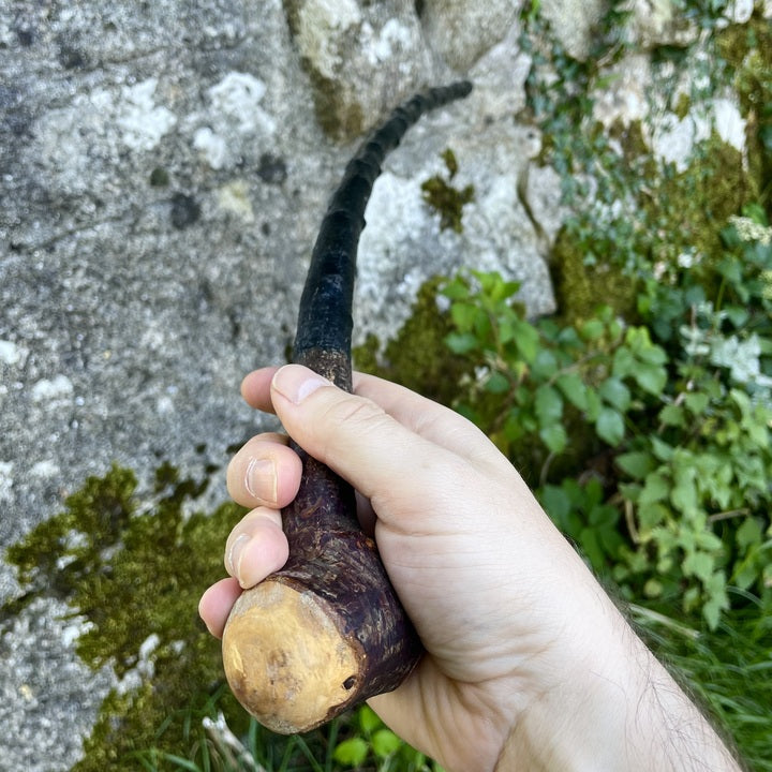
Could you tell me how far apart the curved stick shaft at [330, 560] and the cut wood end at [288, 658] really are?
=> ~48 mm
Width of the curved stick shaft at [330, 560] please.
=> ~29 mm
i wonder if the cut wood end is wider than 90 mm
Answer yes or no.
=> no
